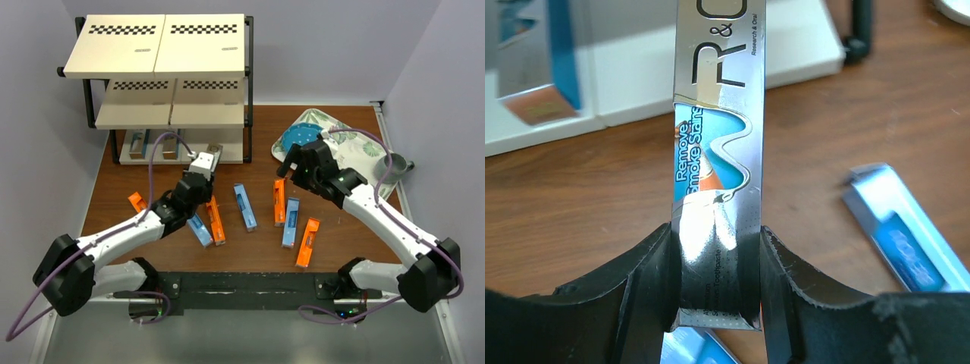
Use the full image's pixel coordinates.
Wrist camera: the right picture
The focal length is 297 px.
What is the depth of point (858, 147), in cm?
26.7
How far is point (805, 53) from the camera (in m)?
0.26
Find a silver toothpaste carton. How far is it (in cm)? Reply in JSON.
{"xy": [719, 114], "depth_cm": 14.0}
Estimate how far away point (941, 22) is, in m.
0.29
